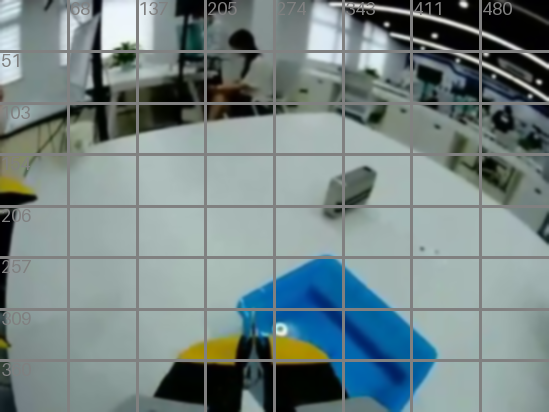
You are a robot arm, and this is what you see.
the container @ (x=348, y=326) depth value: 0.26 m
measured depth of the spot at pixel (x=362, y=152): 0.73 m
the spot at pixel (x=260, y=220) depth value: 0.40 m
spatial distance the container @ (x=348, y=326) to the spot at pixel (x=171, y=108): 2.55 m
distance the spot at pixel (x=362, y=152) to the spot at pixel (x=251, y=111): 1.53 m
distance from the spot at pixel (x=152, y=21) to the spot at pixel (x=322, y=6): 3.38 m
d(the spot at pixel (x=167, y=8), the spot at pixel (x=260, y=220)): 4.44 m
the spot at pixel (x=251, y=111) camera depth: 2.06 m
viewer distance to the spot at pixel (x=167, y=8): 3.03 m
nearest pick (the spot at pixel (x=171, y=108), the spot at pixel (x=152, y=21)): the spot at pixel (x=171, y=108)
